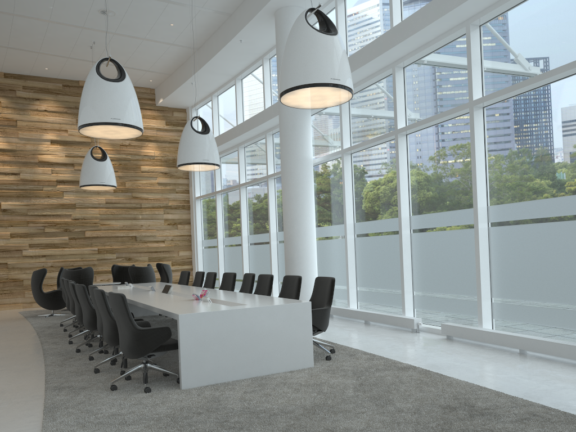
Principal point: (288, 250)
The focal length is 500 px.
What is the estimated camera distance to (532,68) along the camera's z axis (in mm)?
5948

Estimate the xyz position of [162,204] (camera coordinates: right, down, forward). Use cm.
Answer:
(-401, -148, 1600)

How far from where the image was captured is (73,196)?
14.9 m

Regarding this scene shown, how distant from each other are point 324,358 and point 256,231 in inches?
297

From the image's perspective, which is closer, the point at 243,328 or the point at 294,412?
the point at 294,412

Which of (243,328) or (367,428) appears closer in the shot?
(367,428)

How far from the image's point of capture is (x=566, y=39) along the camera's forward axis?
553 cm

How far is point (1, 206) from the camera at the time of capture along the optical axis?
1399 cm

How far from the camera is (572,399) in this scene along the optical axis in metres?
4.09

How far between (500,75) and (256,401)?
5.08 metres

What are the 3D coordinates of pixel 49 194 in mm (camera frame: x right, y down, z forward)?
(-6954, -1637, 14526)

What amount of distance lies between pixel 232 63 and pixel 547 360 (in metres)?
10.3

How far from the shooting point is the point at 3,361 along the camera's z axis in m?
6.64

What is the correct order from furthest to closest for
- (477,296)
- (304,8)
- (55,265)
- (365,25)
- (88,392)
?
(55,265) > (304,8) > (365,25) > (477,296) > (88,392)

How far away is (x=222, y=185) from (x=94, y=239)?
422cm

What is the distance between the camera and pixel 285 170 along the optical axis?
993 cm

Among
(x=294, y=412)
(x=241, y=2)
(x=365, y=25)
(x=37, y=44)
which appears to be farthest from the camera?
(x=37, y=44)

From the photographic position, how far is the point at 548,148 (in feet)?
19.0

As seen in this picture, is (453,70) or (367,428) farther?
(453,70)

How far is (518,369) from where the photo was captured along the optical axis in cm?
512

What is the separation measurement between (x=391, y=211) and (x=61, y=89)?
445 inches

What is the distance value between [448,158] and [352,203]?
2535 mm

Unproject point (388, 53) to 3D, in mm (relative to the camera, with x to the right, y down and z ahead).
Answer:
(1551, -3031, 7660)
